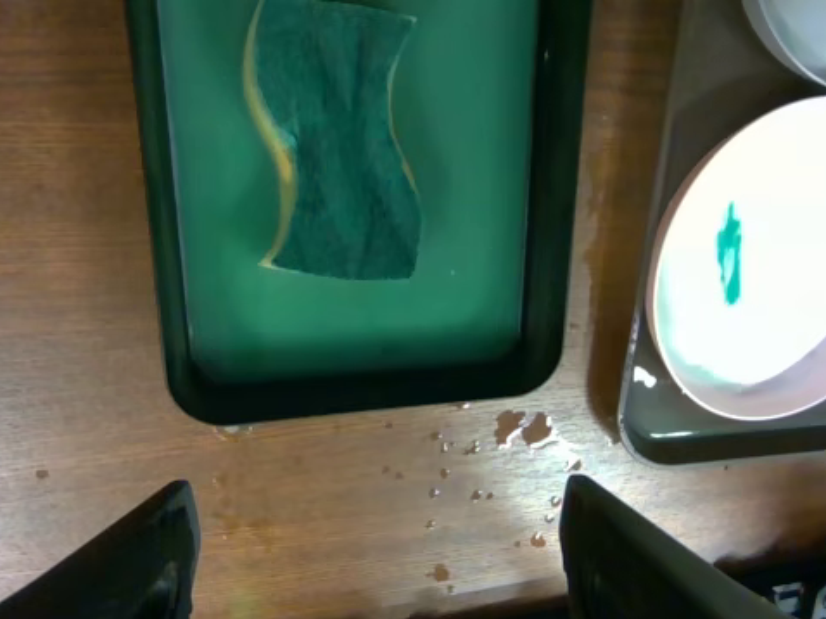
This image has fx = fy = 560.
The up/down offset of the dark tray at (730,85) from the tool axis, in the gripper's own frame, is 50 mm up.
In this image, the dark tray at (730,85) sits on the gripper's right.
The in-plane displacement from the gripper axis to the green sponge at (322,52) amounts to 25 mm left and 67 mm up.
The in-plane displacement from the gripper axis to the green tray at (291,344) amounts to 47 mm left and 69 mm down.
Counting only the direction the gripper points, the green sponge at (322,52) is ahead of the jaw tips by 182 mm.
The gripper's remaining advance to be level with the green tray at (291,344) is 180 mm.
